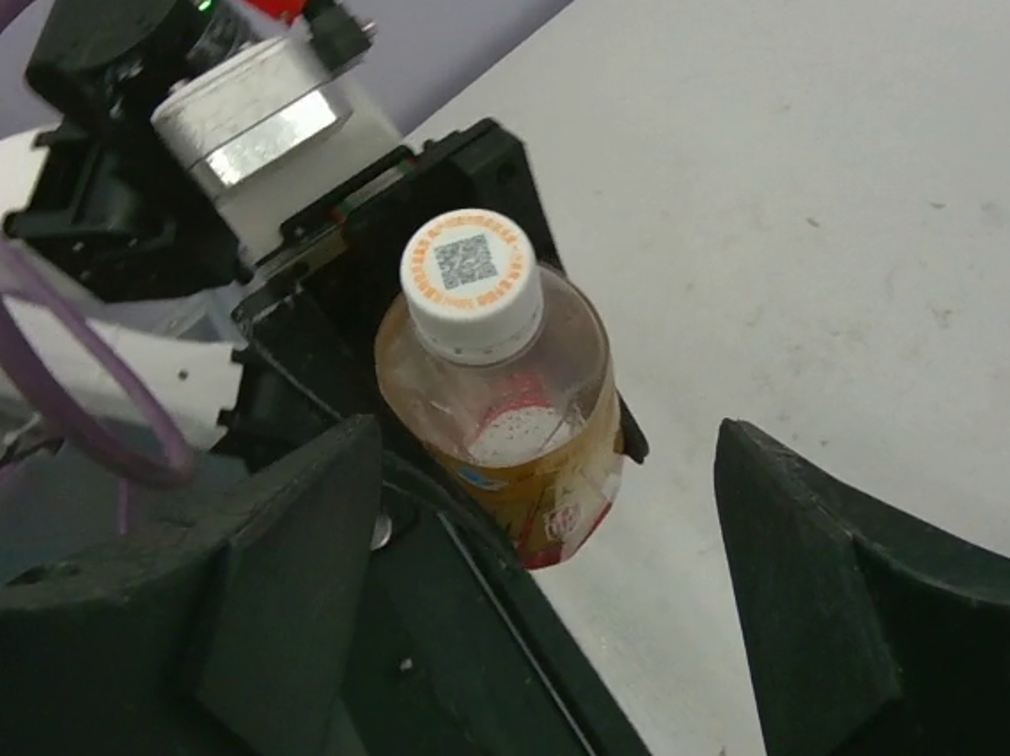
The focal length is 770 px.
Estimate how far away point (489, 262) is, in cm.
16.8
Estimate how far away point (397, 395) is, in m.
0.206
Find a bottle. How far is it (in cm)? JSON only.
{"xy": [491, 344], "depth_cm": 17.3}
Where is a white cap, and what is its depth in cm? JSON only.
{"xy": [470, 275], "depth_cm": 16.6}
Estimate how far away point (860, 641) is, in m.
0.077
